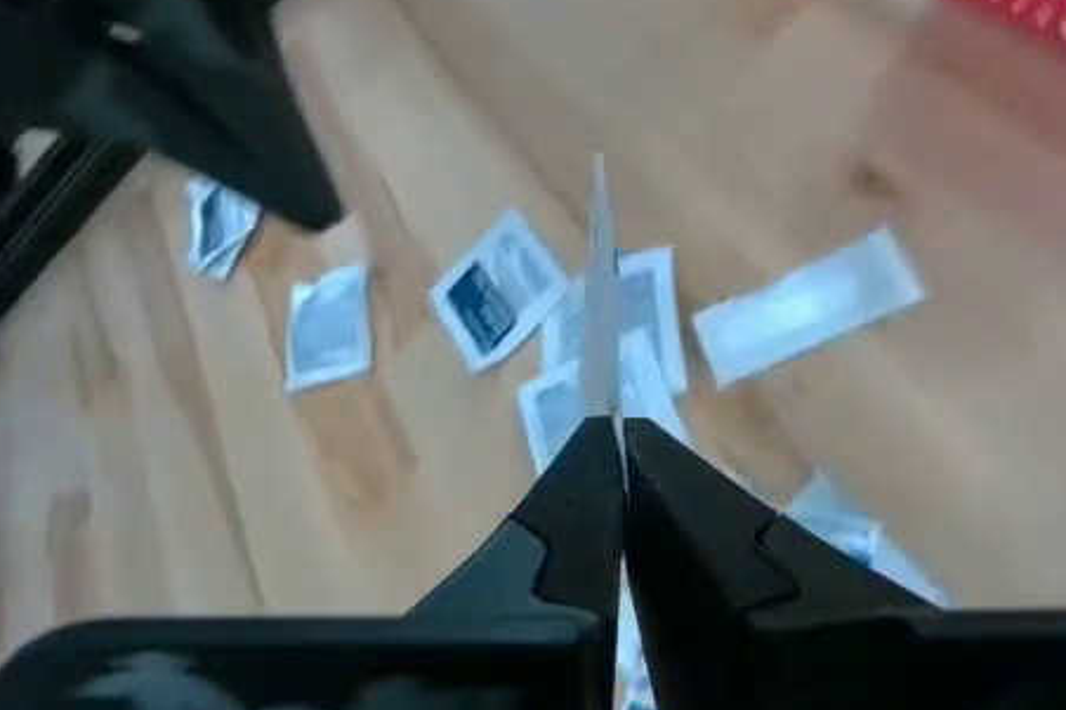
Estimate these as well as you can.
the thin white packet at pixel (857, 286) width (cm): 2.2
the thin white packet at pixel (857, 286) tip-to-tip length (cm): 6.1
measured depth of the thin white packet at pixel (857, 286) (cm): 21.2
